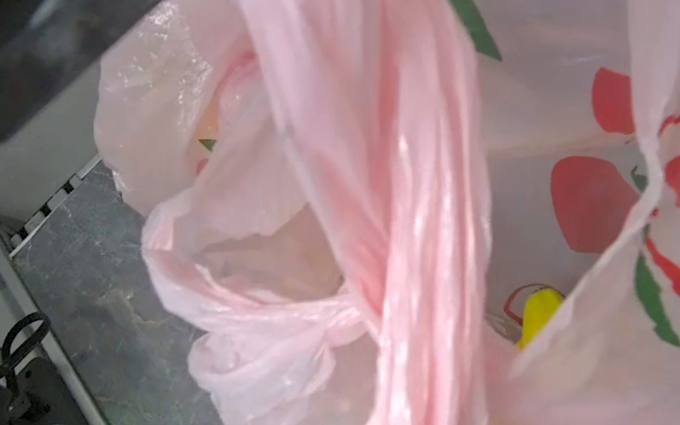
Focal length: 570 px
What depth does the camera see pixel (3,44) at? About 8.6 cm
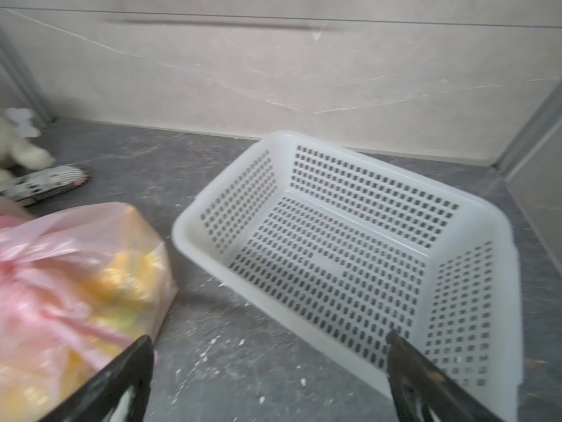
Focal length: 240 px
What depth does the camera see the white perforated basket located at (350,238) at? About 39.5 cm
